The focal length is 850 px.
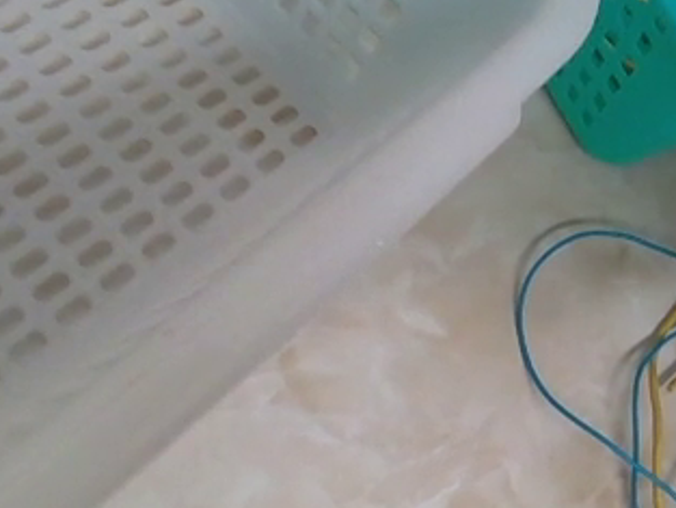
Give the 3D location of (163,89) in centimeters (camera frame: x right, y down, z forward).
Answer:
(-5.7, -5.4, 28.6)

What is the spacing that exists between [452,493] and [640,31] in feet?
0.508

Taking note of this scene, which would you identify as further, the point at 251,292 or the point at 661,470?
the point at 661,470

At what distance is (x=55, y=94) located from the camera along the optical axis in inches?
10.88

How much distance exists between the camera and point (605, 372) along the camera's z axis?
295 mm

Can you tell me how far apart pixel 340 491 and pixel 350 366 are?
0.040m

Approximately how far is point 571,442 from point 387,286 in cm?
8.2

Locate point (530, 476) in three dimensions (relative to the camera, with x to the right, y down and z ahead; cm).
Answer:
(6.3, 7.3, 27.4)

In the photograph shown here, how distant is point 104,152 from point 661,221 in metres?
0.207

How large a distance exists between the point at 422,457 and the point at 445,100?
126mm

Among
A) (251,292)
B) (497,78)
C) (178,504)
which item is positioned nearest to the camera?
(251,292)

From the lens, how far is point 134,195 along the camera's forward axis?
27.1 centimetres

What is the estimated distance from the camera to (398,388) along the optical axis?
275mm

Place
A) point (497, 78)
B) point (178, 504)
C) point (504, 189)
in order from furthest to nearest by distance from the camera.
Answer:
point (504, 189), point (178, 504), point (497, 78)

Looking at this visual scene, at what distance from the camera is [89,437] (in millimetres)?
147

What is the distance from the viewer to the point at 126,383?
0.151 meters

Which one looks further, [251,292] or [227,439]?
[227,439]

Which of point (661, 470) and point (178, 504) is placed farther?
point (661, 470)

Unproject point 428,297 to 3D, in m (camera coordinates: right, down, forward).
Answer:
(0.031, 0.015, 0.289)

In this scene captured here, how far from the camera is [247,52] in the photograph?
298 mm

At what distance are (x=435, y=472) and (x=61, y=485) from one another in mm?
149

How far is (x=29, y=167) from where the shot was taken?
0.266m

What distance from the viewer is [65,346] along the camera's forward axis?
250mm
